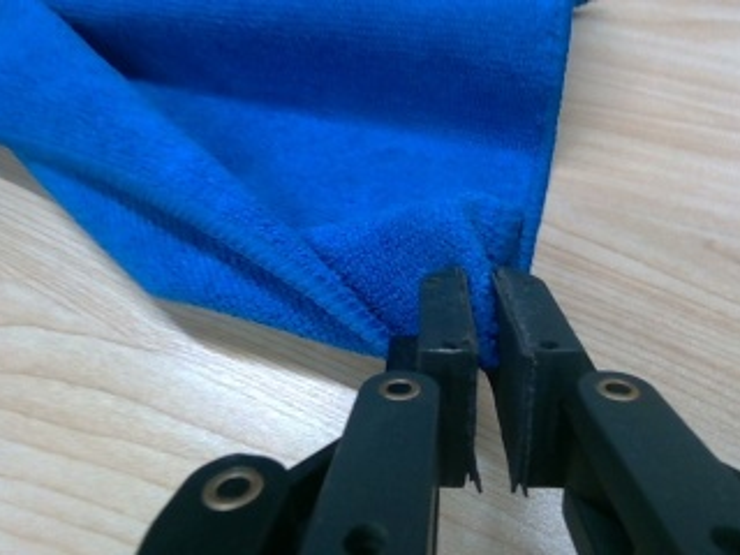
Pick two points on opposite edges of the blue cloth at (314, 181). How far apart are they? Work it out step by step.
True span ≈ 16.6 cm
Opposite edges: (40, 181), (546, 181)
Apparent span = 546 - 40 = 506 px
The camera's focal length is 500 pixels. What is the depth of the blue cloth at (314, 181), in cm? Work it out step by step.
Depth = focal length × true span / apparent span = 500 × 16.6 / 506 = 16.4 cm
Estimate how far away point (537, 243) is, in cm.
15.1
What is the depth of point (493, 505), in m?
0.11
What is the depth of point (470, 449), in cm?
7.9
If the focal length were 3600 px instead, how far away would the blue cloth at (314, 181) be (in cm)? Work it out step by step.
Depth = focal length × true span / apparent span = 3600 × 16.6 / 506 = 118.1 cm
